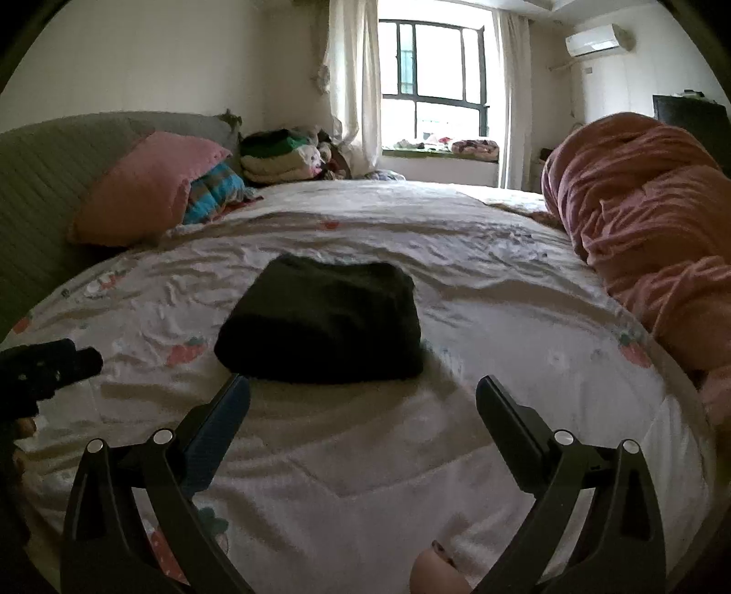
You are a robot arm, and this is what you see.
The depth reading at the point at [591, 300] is 341 millimetres.
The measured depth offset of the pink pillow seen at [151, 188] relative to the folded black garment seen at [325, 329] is 362 millimetres.
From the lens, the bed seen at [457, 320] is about 340 millimetres away.
